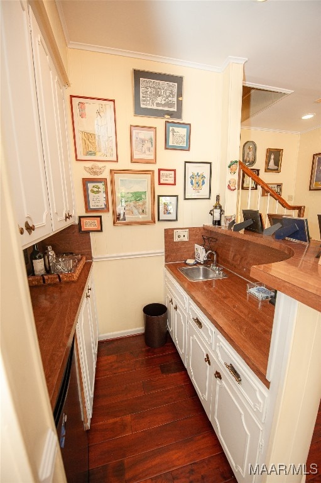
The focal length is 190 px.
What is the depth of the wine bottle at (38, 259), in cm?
151.2
